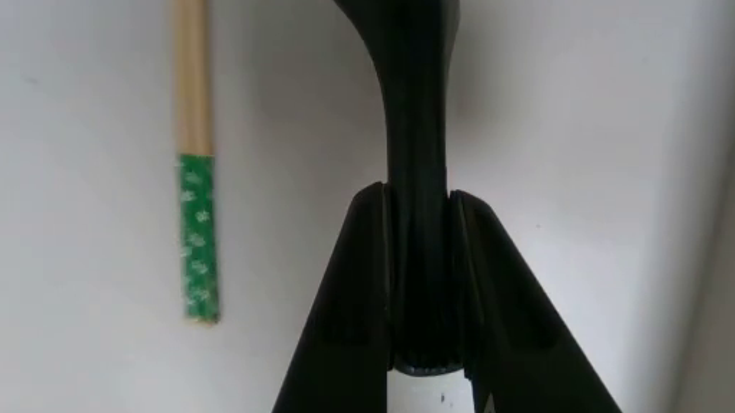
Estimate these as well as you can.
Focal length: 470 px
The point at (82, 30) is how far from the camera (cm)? about 19.8 cm
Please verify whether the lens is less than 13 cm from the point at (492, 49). no
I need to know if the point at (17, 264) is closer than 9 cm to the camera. no
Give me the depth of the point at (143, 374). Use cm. about 22.4 cm
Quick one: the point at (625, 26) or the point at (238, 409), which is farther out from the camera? the point at (238, 409)
